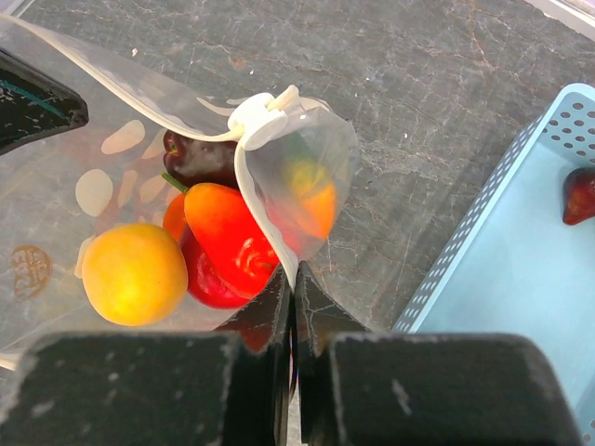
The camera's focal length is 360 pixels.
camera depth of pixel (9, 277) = 38.6 centimeters
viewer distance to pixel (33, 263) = 38.8 centimeters
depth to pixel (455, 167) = 39.4 centimeters
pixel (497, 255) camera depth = 37.5 centimeters
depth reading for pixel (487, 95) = 40.7 centimeters
